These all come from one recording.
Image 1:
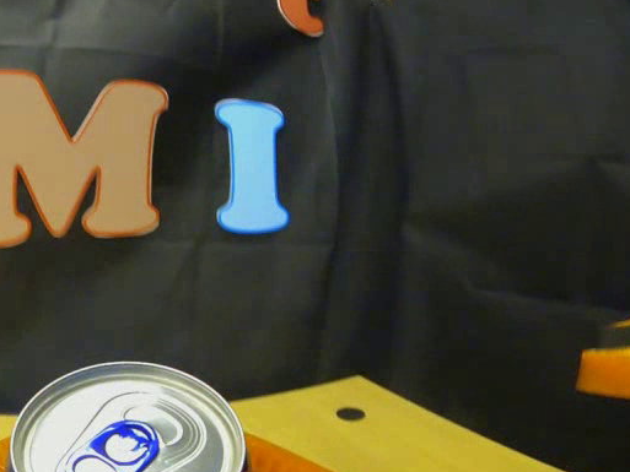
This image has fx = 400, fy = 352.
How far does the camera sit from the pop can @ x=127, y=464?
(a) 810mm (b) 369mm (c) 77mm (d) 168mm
c
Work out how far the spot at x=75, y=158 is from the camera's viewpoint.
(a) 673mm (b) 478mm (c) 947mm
b
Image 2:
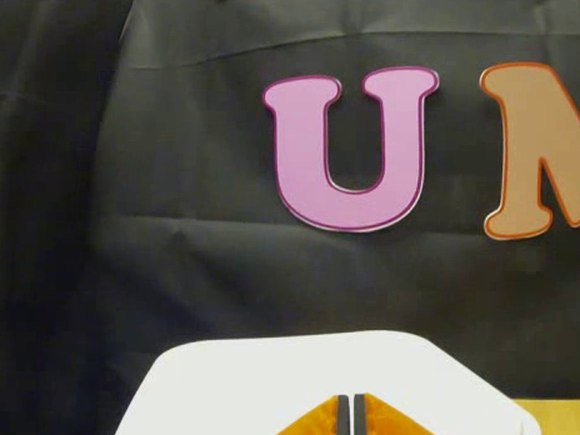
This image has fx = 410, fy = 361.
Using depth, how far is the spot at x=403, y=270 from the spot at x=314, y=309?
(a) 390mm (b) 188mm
b
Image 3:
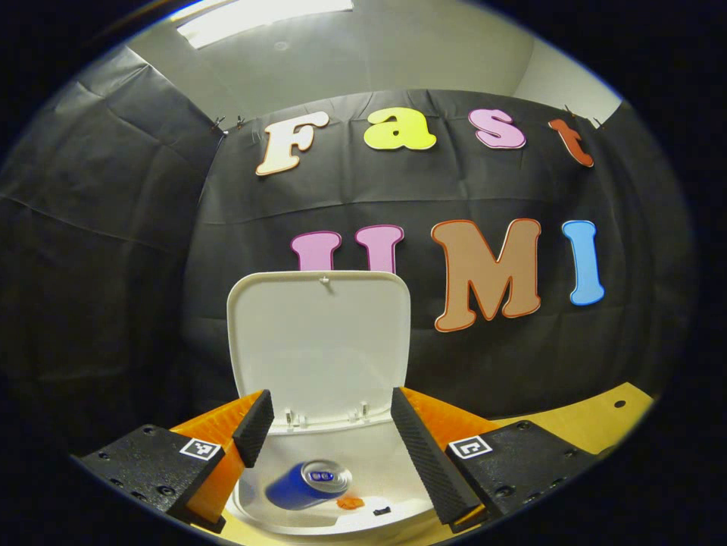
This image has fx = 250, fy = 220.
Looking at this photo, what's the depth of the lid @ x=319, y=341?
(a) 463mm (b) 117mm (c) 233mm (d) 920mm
c
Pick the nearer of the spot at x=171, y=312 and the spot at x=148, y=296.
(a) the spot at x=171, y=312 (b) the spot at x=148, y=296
b
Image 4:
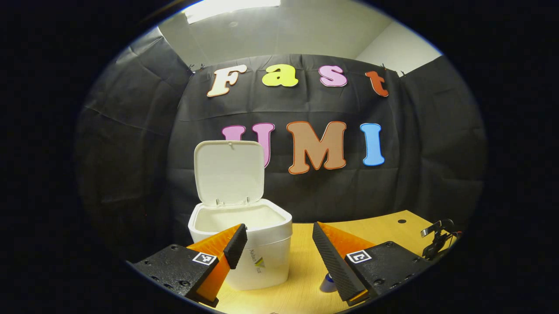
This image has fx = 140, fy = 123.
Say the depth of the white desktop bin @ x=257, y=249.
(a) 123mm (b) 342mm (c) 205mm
c
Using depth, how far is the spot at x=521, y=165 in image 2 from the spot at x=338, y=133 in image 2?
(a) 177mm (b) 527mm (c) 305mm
c
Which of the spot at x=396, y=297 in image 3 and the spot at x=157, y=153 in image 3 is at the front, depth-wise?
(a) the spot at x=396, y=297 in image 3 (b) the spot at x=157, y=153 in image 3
a
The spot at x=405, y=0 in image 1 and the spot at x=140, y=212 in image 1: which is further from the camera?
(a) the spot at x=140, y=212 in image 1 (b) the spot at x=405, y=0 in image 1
b
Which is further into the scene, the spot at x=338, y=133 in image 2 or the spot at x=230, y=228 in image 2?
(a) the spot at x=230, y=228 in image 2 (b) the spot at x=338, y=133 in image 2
a
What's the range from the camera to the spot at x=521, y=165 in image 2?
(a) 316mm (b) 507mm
b
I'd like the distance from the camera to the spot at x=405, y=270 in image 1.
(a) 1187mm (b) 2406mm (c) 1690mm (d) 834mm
d
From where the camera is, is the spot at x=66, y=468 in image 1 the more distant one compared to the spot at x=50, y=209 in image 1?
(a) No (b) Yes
a
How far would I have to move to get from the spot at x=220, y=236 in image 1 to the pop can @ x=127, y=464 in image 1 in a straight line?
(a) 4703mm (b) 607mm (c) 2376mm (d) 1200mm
b
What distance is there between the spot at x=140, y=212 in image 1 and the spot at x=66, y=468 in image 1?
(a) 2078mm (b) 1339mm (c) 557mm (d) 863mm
c
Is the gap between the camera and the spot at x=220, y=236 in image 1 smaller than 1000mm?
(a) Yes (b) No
a
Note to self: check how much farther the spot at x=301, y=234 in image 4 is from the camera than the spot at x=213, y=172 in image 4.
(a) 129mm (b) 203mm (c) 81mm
b
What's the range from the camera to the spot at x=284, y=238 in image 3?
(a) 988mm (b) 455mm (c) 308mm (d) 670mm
d
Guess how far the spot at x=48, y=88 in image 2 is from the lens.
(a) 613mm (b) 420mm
a
